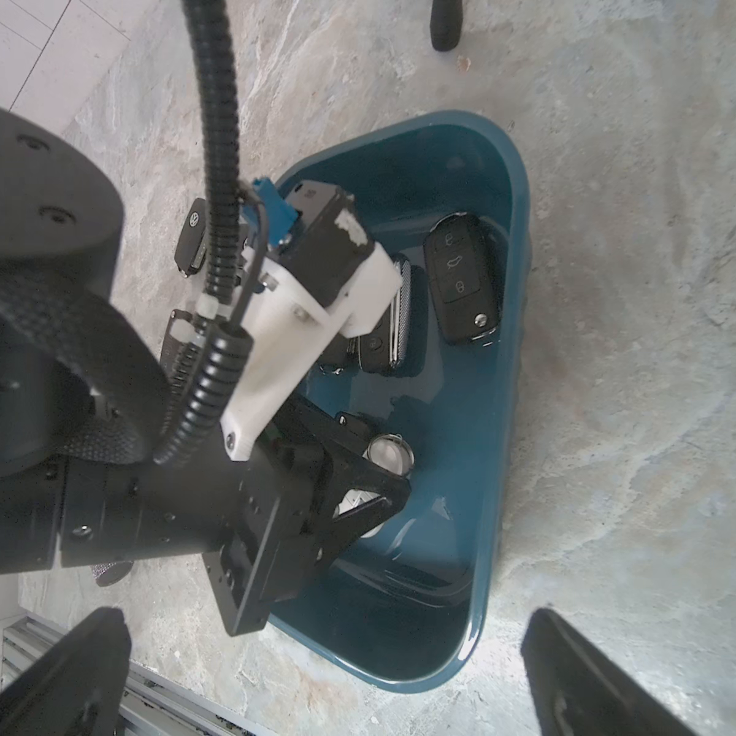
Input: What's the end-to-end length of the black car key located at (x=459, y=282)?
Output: 7 centimetres
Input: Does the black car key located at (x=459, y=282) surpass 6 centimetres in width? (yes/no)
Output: no
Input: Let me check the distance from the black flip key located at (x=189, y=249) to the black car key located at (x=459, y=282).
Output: 28 centimetres
